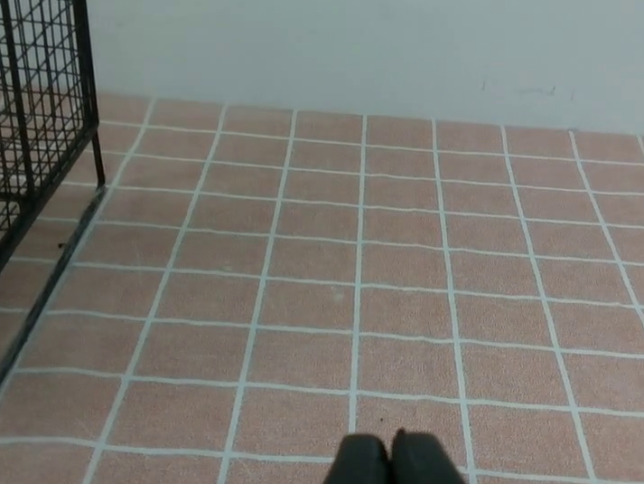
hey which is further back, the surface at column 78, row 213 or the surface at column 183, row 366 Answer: The surface at column 78, row 213
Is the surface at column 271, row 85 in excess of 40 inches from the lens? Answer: No
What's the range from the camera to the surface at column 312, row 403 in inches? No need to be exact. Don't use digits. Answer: Fourteen inches
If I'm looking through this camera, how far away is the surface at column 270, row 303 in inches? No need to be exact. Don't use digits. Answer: Sixteen inches
